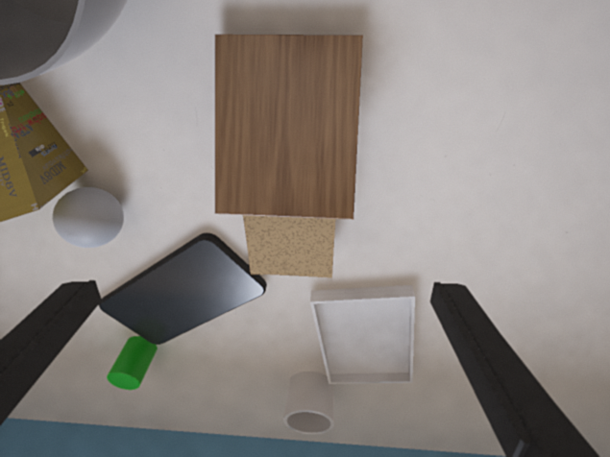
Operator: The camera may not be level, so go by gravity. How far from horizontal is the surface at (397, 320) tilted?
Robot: 0 degrees
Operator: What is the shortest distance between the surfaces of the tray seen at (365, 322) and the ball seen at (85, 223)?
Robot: 146 millimeters
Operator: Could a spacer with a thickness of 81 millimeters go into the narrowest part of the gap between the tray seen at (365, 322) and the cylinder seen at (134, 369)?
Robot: yes
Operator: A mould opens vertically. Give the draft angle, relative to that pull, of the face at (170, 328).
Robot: 90 degrees
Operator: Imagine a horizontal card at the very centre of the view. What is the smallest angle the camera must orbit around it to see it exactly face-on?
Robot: 37 degrees
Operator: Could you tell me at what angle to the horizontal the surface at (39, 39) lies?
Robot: 71 degrees
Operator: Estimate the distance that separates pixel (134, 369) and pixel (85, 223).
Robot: 170 millimeters
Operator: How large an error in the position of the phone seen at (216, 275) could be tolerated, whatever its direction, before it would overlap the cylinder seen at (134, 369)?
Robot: 7 millimeters
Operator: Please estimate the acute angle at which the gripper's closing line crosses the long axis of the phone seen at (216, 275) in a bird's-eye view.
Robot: 37 degrees
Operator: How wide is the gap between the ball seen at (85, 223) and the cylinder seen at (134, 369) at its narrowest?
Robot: 138 millimeters
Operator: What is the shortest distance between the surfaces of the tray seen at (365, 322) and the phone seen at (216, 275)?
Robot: 36 millimeters
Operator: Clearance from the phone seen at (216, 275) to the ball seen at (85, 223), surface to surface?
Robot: 39 millimeters
